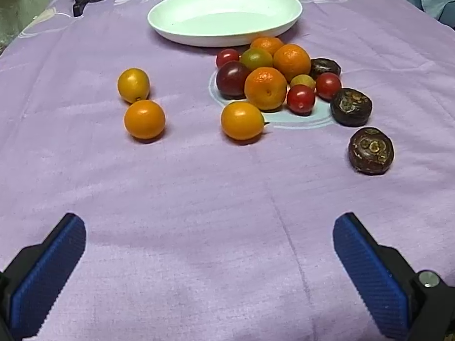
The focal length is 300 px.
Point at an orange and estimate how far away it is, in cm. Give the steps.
Location: (264, 85)
Edge pixels: (265, 67), (265, 110)
Apparent span = 110 - 67 = 43 px
Actual span ≈ 4.3 cm
Distance from the camera = focal length * actual span / apparent span = 300 * 4.3 / 43 = 30.0 cm
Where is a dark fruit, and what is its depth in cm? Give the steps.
Location: (231, 78)
Edge pixels: (227, 99), (236, 61)
Apparent span = sqrt((236 - 227)^2 + (99 - 61)^2) = 39 px
Actual span ≈ 4.2 cm
Distance from the camera = focal length * actual span / apparent span = 300 * 4.2 / 39 = 32.3 cm
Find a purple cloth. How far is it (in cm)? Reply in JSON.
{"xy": [209, 283], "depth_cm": 16.8}
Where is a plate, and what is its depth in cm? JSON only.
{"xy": [217, 16], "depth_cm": 51.7}
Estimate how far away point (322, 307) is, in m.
0.147
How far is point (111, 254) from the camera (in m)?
0.189
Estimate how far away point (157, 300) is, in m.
0.161
